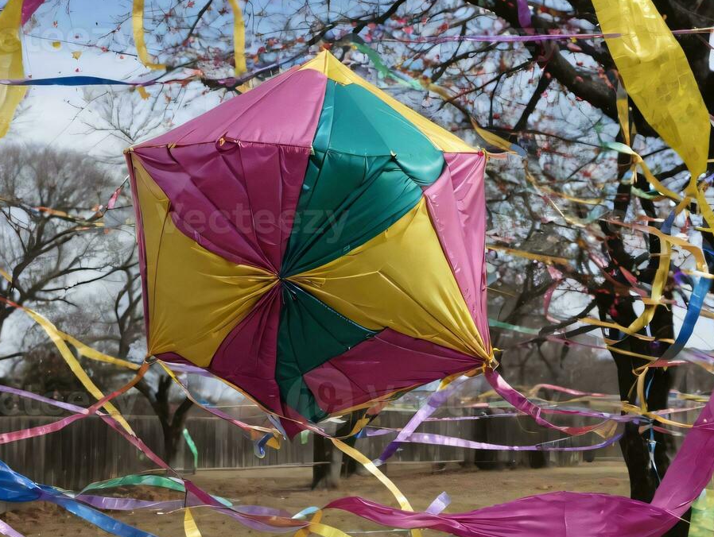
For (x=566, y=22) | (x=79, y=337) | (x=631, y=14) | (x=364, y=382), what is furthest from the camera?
(x=79, y=337)

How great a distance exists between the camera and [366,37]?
6.21 meters

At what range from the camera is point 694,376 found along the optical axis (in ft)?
64.1

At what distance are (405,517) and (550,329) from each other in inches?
118

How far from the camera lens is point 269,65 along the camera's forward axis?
3.33 meters

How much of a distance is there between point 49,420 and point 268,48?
8488 mm

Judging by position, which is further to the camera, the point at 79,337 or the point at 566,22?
the point at 79,337

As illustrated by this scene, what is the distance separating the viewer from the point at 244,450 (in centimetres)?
1830

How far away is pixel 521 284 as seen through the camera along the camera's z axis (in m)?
10.6

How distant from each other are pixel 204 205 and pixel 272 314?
1.34 feet

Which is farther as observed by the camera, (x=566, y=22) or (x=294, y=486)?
(x=294, y=486)

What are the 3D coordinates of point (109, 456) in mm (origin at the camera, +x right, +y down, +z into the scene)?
(-3874, 2942, 14253)

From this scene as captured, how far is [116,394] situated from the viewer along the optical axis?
269 cm

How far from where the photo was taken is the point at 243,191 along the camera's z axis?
9.10 ft

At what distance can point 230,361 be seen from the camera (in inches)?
119

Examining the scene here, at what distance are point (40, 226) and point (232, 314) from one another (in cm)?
1137

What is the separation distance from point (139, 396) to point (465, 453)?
22.2ft

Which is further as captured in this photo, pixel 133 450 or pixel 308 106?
pixel 133 450

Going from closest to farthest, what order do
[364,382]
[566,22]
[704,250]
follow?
1. [364,382]
2. [704,250]
3. [566,22]

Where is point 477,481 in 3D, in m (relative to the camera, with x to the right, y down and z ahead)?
(1.92, 3.42, 14.95)

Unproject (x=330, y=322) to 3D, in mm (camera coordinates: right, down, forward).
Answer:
(-84, 167, 2870)

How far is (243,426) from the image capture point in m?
3.42

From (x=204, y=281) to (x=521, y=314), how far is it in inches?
303
